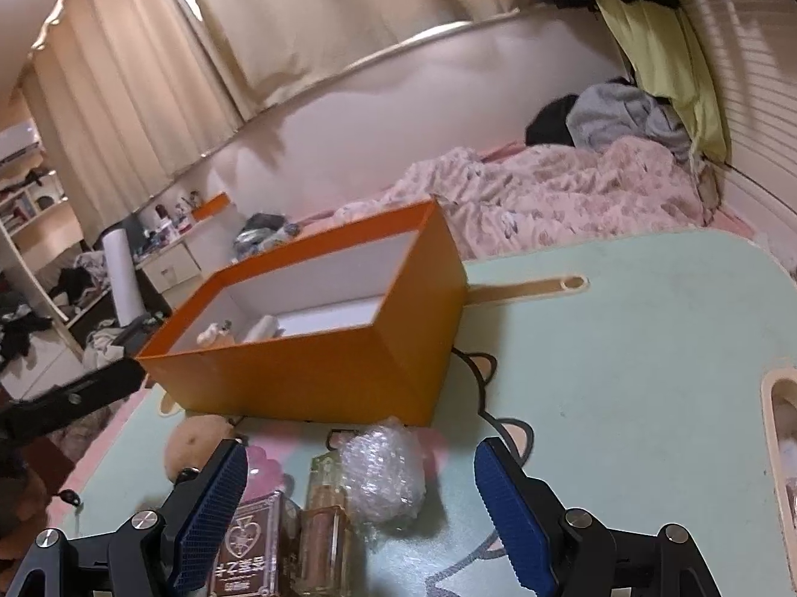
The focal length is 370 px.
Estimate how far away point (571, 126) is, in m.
0.89
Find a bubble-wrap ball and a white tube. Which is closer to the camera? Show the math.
Bubble-wrap ball: at (385, 469), depth ≈ 14.3 cm
White tube: at (262, 328), depth ≈ 31.7 cm
Depths: 14.3 < 31.7
Closer: bubble-wrap ball
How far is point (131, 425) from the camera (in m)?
0.35
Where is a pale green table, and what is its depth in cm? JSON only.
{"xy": [632, 358], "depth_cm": 14.6}
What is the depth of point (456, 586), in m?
0.11
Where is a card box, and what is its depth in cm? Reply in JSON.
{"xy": [250, 550], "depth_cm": 13.9}
